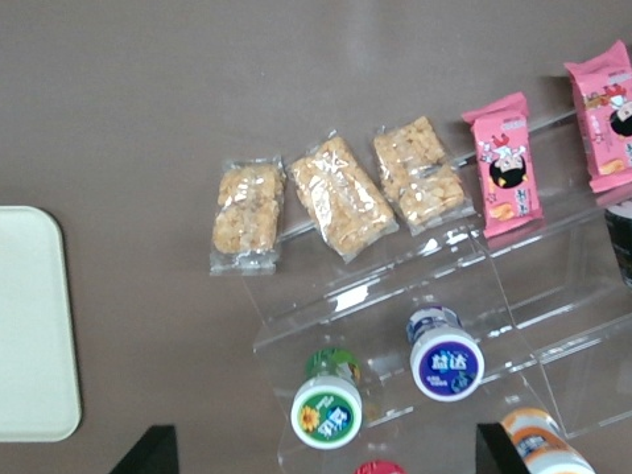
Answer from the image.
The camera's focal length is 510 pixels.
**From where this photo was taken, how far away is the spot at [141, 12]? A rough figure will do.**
53 centimetres

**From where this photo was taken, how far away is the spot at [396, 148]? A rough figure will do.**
49 centimetres

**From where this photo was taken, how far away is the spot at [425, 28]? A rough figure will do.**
50 centimetres

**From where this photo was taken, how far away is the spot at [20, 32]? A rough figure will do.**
54 centimetres

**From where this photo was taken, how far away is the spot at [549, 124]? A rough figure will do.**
50 centimetres

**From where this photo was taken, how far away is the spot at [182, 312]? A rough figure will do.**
57 centimetres

